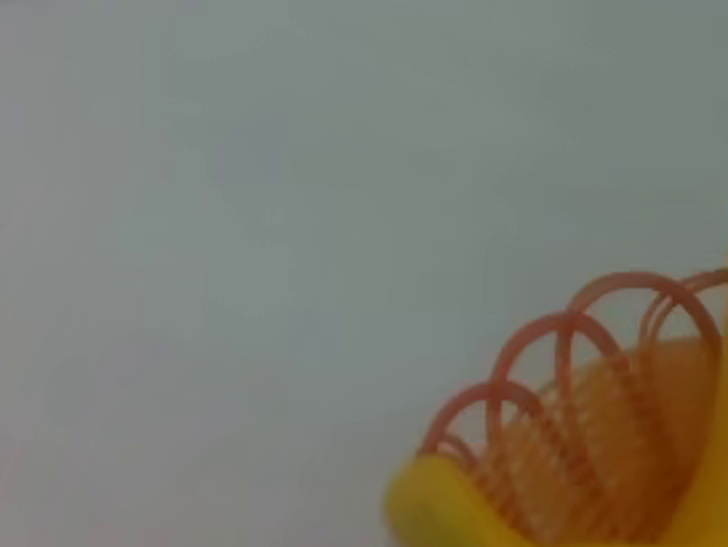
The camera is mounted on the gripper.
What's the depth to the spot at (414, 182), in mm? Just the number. 575
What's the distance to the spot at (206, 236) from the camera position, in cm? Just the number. 52.6
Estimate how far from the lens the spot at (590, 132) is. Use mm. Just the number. 632
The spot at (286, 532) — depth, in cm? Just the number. 39.6
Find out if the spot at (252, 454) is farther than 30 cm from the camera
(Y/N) Y.
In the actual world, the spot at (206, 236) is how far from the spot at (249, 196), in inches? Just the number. 1.3
